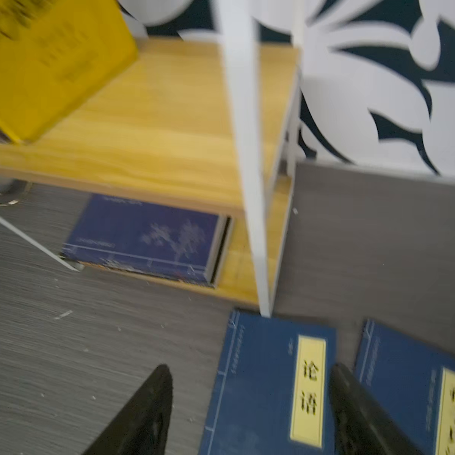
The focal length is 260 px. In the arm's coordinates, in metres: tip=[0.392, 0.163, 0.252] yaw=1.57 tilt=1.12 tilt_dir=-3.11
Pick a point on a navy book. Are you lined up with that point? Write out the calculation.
Navy book: pixel (269, 413)
Where the gripper would land if lowered straight down: (263, 415)
Gap right in the picture ~ 0.007 m
Gap up in the picture ~ 0.002 m
Picture right, in the arm's axes = (cos(yaw), sin(yaw)) = (cos(1.57), sin(1.57)) = (0.001, 1.000)
Picture up, in the arm's axes = (-sin(yaw), cos(yaw)) = (-1.000, 0.001)
Move = gap right * picture right + gap up * picture up = 0.007 * (0.001, 1.000) + 0.002 * (-1.000, 0.001) = (-0.002, 0.007) m
New position = tip + move = (0.392, 0.163) + (-0.002, 0.007) = (0.390, 0.170) m
Distance to move = sqrt((-0.002)**2 + 0.007**2) = 0.007 m
Lined up (within 0.02 m)? 0.007 < 0.02, so yes
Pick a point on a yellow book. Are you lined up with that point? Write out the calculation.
Yellow book: pixel (11, 60)
Where the gripper would land if lowered straight down: (263, 415)
Gap right in the picture ~ -0.165 m
Gap up in the picture ~ 0.183 m
Picture right, in the arm's axes = (cos(yaw), sin(yaw)) = (cos(1.57), sin(1.57)) = (0.001, 1.000)
Picture up, in the arm's axes = (-sin(yaw), cos(yaw)) = (-1.000, 0.001)
Move = gap right * picture right + gap up * picture up = -0.165 * (0.001, 1.000) + 0.183 * (-1.000, 0.001) = (-0.183, -0.165) m
New position = tip + move = (0.392, 0.163) + (-0.183, -0.165) = (0.209, -0.002) m
Distance to move = sqrt((-0.183)**2 + (-0.165)**2) = 0.246 m
Lined up (within 0.02 m)? 0.246 >= 0.02, so no
